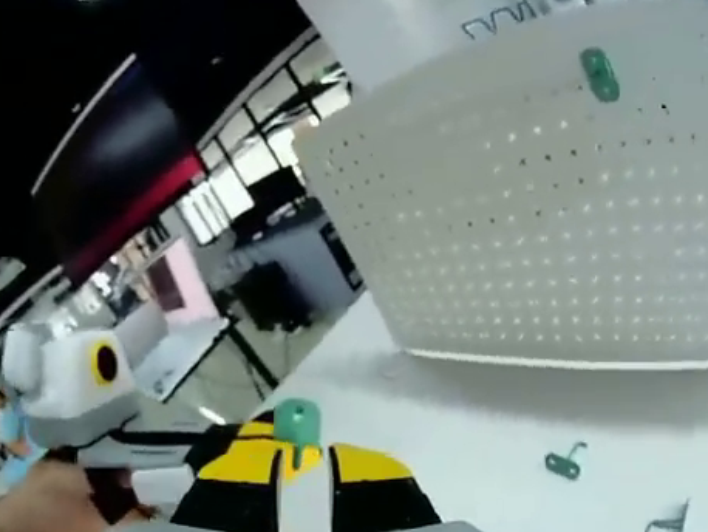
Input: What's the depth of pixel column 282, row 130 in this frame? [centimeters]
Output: Pixel column 282, row 130 sits about 420.7cm away.
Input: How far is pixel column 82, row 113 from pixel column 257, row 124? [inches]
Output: Around 167.1in, point to point.
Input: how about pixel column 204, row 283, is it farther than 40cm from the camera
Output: Yes.
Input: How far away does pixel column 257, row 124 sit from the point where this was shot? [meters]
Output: Approximately 4.326m.
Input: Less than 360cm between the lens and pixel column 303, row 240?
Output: Yes.
